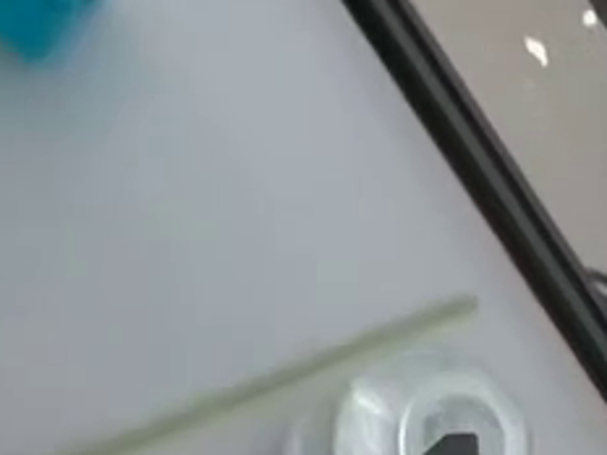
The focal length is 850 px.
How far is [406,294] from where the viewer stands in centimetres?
37.2

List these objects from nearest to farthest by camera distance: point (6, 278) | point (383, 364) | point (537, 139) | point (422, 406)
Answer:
point (422, 406)
point (6, 278)
point (383, 364)
point (537, 139)

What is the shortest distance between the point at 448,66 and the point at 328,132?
0.066 meters

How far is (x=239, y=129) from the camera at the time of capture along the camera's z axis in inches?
14.74

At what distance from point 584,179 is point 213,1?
1247 millimetres

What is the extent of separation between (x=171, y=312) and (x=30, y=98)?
0.313 ft

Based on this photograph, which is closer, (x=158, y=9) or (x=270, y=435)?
(x=270, y=435)

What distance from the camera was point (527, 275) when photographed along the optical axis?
0.393m

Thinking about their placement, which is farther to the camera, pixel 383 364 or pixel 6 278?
pixel 383 364

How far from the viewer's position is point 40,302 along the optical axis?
32.7 cm

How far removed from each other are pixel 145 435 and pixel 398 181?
0.156 metres

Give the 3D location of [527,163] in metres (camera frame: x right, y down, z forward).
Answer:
(0.396, -0.116, 1.475)

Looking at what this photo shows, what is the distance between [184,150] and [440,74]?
0.398 ft

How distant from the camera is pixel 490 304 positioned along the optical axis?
0.383m

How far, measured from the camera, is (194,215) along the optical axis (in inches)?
14.01

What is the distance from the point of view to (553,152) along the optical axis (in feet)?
4.932

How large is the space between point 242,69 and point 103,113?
0.061 meters

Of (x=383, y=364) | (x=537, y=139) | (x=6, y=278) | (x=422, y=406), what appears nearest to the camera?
(x=422, y=406)

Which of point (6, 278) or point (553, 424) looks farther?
point (553, 424)

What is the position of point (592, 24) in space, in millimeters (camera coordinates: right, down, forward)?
(569, -403, 1637)

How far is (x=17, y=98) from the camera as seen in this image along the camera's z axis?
0.350m

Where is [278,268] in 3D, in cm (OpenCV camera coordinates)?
(-0.9, 1.7, 35.9)

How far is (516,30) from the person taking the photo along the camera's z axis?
5.140 feet
